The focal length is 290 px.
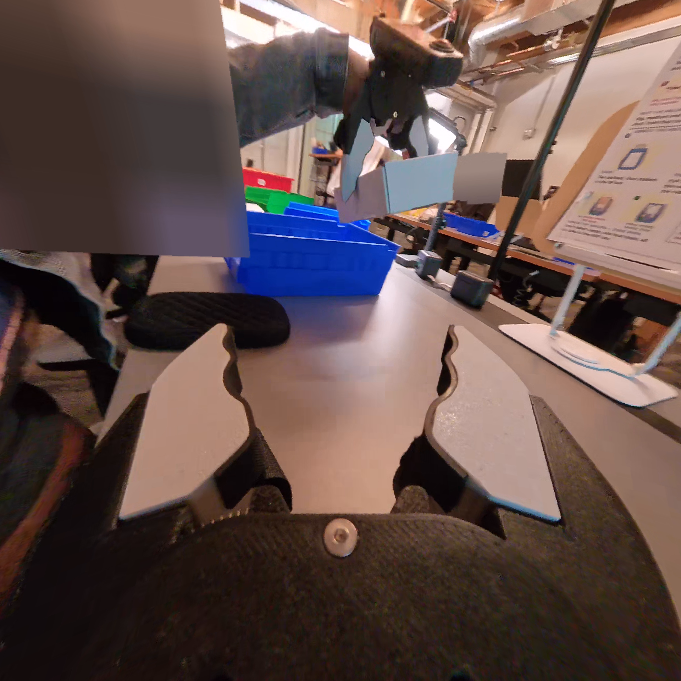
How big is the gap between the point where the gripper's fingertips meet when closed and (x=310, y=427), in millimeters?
138

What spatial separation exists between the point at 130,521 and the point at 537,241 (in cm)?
64.1

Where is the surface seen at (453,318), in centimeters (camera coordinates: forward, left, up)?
(54.5, -21.5, 4.2)

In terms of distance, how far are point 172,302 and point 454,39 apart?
5865 millimetres

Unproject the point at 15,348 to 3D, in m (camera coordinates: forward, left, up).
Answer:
(0.210, 0.239, -0.006)

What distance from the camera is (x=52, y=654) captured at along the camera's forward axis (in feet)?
0.133

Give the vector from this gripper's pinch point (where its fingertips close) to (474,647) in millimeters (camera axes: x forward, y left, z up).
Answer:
(-106, -18, -50)

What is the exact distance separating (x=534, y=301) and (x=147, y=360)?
323.8 centimetres

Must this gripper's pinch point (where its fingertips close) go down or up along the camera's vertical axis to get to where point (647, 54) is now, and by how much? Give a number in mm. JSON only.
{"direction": "up", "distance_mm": 3218}

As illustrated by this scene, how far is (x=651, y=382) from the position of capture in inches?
17.65

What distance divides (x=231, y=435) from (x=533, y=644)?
6.6cm

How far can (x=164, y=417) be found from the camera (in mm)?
77

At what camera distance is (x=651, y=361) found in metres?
0.426

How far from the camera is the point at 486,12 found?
3.928 metres

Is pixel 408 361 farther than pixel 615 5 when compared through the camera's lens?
No

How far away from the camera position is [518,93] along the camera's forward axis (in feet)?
14.798

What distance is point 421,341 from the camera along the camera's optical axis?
0.435m

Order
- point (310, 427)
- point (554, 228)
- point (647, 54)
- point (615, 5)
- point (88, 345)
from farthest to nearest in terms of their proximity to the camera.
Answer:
point (647, 54)
point (615, 5)
point (554, 228)
point (88, 345)
point (310, 427)

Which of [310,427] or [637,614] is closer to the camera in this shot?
[637,614]

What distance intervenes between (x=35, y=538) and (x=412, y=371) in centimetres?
34.6

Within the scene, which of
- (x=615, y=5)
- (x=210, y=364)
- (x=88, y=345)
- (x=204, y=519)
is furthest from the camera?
(x=615, y=5)

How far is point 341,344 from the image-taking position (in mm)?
385

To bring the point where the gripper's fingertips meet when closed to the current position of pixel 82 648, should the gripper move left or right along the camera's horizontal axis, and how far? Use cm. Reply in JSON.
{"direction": "left", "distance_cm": 3.5}

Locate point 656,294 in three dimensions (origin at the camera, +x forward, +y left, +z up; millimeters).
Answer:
(1236, -1367, 199)

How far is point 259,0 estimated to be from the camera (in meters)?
3.470

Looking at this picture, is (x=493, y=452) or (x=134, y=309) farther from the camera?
(x=134, y=309)

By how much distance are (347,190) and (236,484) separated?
0.390 metres
